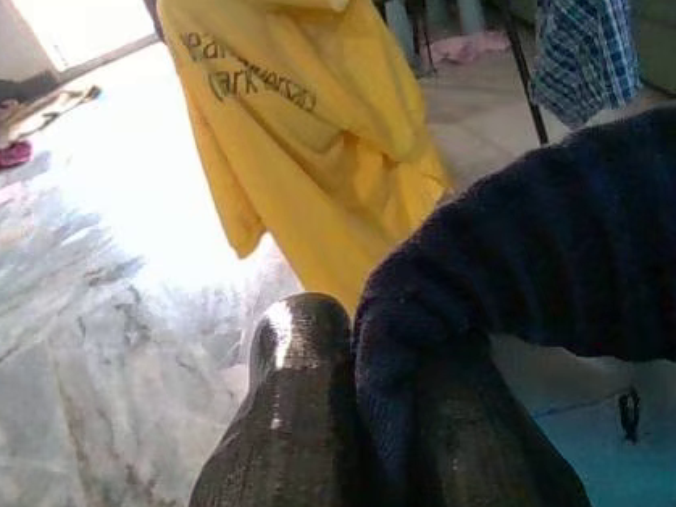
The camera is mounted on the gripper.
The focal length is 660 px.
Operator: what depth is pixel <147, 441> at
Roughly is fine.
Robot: 110 centimetres
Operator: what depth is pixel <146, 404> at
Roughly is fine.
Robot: 117 centimetres
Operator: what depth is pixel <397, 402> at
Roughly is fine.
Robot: 7 centimetres
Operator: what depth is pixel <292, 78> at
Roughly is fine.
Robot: 74 centimetres
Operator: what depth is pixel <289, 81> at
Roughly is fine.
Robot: 73 centimetres
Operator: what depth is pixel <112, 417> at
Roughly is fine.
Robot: 117 centimetres
